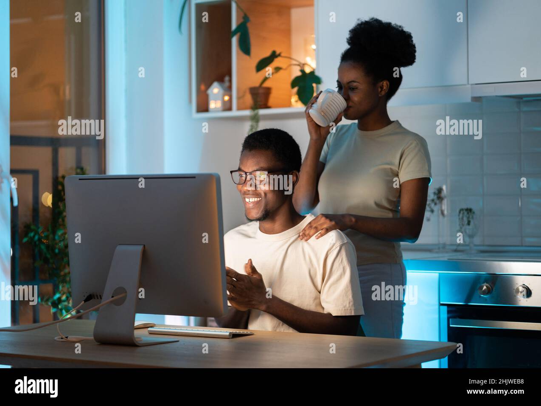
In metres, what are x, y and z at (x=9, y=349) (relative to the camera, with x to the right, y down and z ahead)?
(-0.58, 0.32, 1.53)

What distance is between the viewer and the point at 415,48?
232cm

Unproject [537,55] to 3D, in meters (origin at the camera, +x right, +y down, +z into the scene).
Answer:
(1.02, -0.56, 2.65)

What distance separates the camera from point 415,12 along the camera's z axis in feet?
9.36

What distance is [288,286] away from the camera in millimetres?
1837

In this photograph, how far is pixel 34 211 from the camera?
9.93ft

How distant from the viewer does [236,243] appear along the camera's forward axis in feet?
6.46

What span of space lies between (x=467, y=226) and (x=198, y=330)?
177 centimetres

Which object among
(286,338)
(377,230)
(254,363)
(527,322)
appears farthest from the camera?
(527,322)

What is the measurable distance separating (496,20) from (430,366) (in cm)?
137

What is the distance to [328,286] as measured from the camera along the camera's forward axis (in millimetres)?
1758

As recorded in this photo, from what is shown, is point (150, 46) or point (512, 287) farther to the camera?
point (150, 46)

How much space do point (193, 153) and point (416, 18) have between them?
4.39ft

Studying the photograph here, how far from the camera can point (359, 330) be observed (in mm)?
1993

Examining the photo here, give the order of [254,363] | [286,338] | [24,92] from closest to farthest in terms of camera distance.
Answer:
1. [254,363]
2. [286,338]
3. [24,92]

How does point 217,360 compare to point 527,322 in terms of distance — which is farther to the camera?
point 527,322

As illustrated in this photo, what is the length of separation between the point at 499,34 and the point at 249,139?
1.30 m

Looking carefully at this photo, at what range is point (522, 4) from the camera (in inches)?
105

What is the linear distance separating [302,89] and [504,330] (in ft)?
4.53

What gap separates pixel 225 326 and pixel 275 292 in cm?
17

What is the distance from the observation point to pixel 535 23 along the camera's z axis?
2.65 metres

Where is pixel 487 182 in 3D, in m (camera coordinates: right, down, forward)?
(0.99, -0.09, 3.16)

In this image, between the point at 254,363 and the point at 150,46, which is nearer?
the point at 254,363
